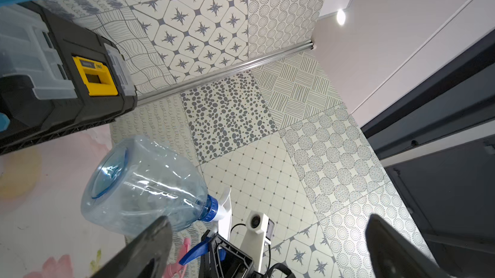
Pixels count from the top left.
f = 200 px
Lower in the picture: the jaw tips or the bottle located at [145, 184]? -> the jaw tips
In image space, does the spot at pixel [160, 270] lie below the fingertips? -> yes
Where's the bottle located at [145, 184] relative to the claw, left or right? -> left
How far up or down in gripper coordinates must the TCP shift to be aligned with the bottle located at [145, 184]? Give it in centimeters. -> down: 5.5 cm
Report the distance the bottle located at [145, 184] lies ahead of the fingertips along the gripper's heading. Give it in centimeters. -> roughly 7.8 cm
